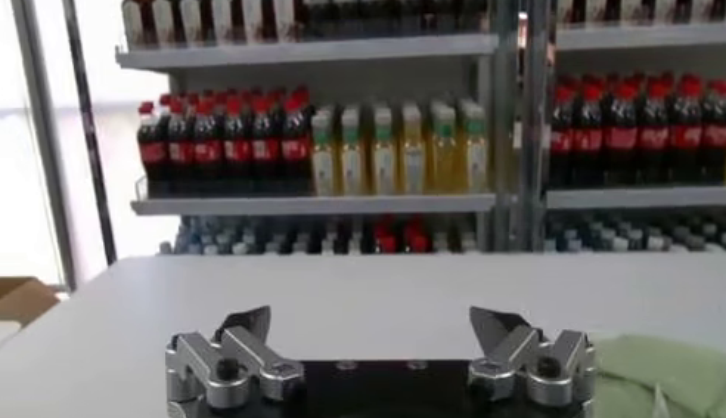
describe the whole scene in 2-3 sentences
A black and silver gripper sits at the bottom of the view, over a white tabletop with a pale green item on the right and part of a brown cardboard box on the left. Behind the table are shelves stocked with rows of bottles, including dark ones with red caps and labels and yellowish ones. Bright light comes in from the left.
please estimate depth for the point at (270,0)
Roughly 1.09 m
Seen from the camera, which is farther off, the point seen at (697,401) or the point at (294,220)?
The point at (294,220)
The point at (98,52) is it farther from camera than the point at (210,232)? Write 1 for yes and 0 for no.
1
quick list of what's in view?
gripper, white table, shelves, drink bottles, cardboard box, pale green item
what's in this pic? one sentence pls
A two-jawed metal gripper over a white table, with shelves of bottled drinks behind it.
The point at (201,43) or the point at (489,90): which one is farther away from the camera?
The point at (489,90)
